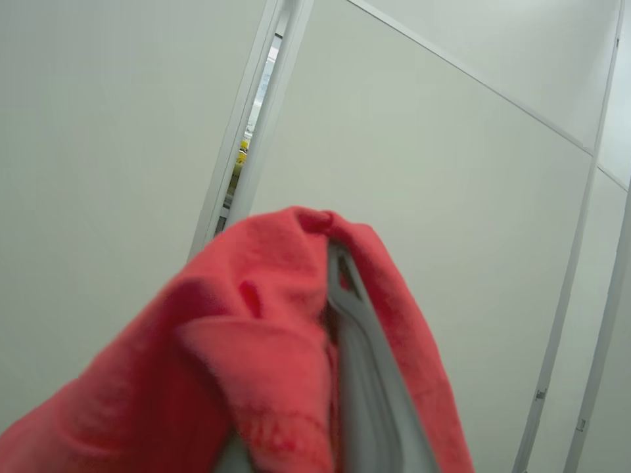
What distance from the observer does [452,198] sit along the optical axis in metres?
0.75

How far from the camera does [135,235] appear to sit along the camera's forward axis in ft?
1.70

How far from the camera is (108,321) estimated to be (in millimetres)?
512

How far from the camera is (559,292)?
0.89 meters

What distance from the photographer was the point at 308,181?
621 millimetres

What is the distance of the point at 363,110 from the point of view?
0.64 meters

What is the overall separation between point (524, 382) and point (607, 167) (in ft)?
2.23

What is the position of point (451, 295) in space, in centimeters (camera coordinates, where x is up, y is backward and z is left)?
(-14.5, -77.6, -33.7)

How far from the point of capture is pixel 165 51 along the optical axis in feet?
1.68

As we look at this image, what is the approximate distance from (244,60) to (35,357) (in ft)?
1.88

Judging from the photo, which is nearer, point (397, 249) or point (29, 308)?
point (29, 308)

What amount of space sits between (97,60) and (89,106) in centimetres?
7.2

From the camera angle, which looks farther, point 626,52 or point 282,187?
point 626,52

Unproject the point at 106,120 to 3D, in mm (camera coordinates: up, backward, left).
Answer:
(176, -487, 316)

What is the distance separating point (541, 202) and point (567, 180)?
5.45 inches

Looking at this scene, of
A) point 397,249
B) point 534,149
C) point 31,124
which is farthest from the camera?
point 534,149

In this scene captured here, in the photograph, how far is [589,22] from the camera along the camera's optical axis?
0.88 meters
